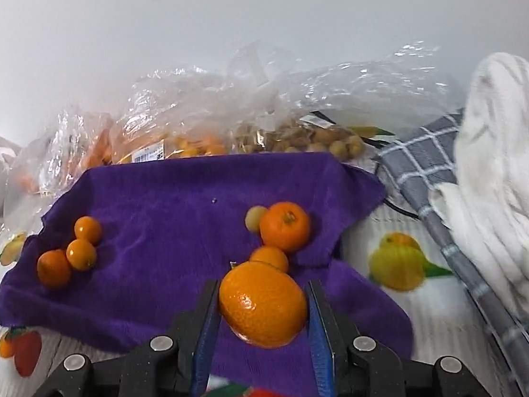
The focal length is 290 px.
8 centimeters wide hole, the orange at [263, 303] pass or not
yep

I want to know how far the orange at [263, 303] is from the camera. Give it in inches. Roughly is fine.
4

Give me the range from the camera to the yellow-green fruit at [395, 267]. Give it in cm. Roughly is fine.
23

